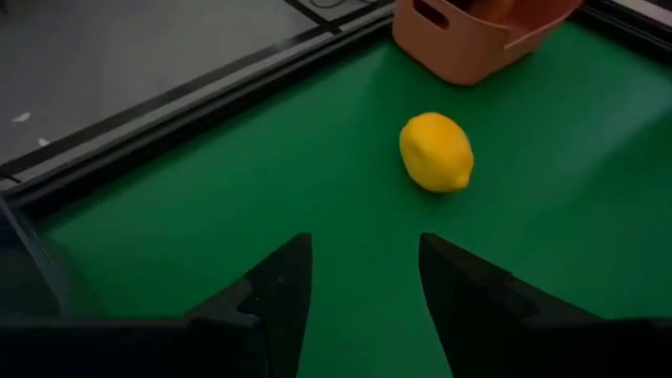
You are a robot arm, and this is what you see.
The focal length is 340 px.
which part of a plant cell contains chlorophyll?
chlorophyll is found in the chloroplasts.
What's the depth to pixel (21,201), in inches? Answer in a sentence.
The camera is separated from pixel (21,201) by 9in.
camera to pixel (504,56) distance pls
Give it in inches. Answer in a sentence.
The picture puts pixel (504,56) at a depth of 13in.
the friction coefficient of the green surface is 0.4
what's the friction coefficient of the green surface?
the green surface has a friction coefficient of 0.4.
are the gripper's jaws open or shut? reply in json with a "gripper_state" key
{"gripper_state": "open"}
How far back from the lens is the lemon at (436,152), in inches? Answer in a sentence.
In this image, the depth of the lemon at (436,152) is roughly 10in.
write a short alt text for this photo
a black gripper reaches over a green surface toward a lemon, with a pink basket near the top edge.
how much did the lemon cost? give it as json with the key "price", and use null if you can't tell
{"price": null}
